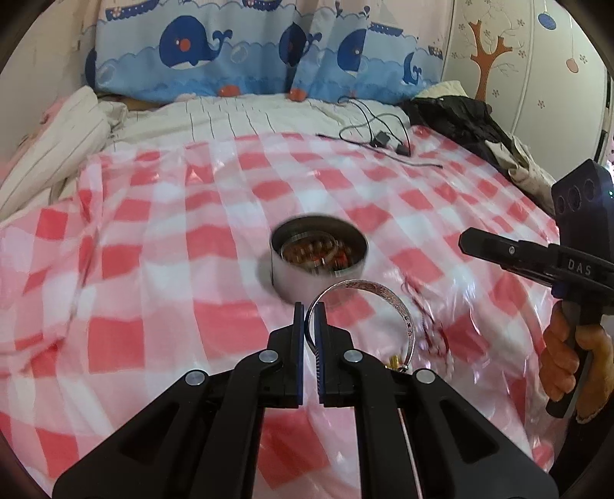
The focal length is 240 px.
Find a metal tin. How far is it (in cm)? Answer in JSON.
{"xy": [295, 283], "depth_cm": 20.9}
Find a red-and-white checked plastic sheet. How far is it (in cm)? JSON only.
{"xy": [139, 281], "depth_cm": 18.5}
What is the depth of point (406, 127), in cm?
73.6
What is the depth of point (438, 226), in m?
0.320
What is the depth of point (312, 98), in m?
0.773
